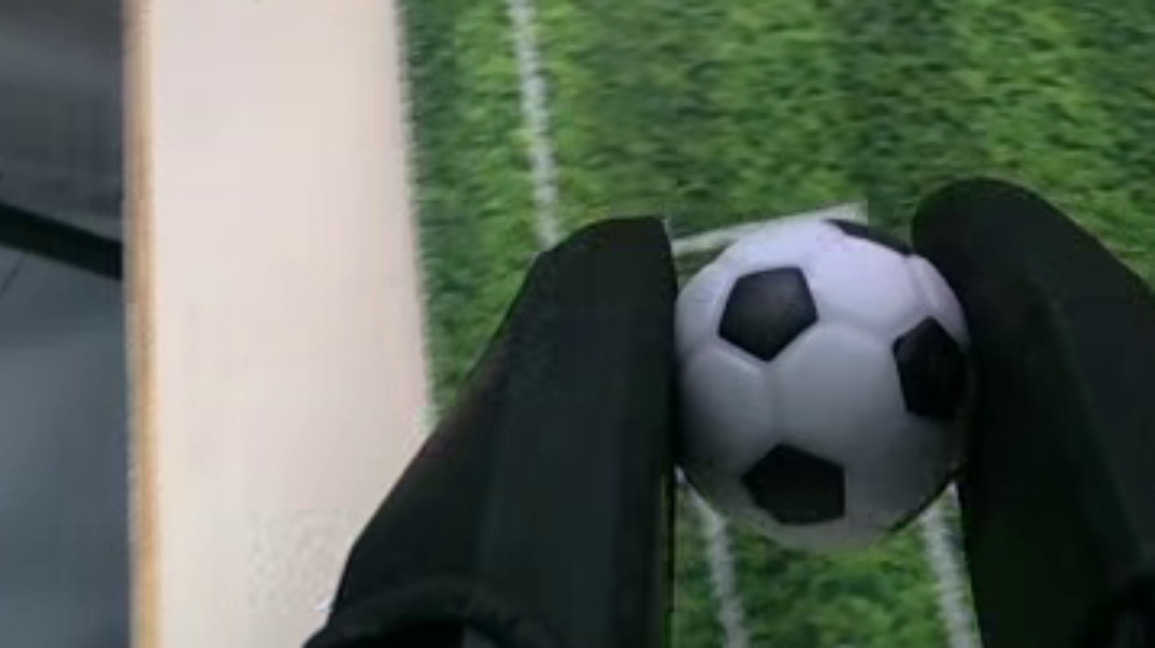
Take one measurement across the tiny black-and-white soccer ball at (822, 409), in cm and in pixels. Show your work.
Real span ~ 2.2 cm
Opposite edges: (822, 214), (822, 549)
Span in pixels = 549 - 214 = 335 px
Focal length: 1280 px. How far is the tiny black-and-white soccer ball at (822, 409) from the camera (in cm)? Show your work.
Depth = focal length * real span / span in pixels = 1280 * 2.2 / 335 = 8.4 cm
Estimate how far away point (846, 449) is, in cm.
8.0
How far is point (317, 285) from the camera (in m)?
0.130
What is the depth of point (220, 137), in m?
0.137
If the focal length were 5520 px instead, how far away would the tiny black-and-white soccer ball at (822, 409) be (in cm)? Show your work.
Depth = focal length * real span / span in pixels = 5520 * 2.2 / 335 = 36.3 cm
